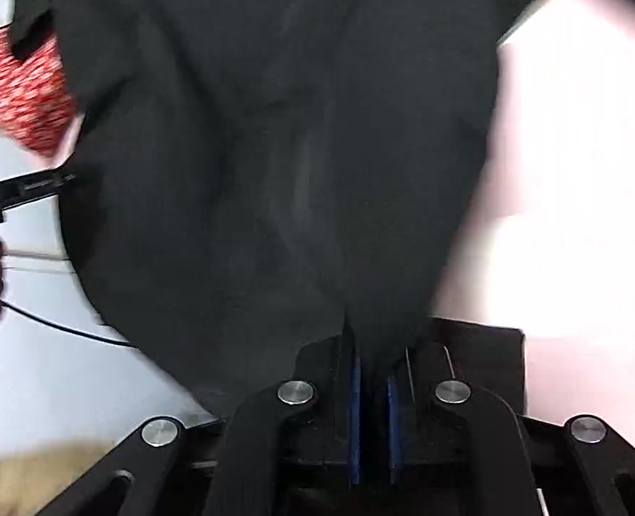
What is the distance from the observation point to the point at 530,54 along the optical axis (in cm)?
26.6

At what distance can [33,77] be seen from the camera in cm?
46.5

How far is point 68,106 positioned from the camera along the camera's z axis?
47.8 cm

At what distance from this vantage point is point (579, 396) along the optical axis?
248 mm

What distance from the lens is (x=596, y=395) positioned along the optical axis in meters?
0.242

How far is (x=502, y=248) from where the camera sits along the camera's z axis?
27.7 centimetres

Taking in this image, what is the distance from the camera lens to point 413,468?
2.58 inches

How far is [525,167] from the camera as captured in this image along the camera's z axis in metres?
0.270
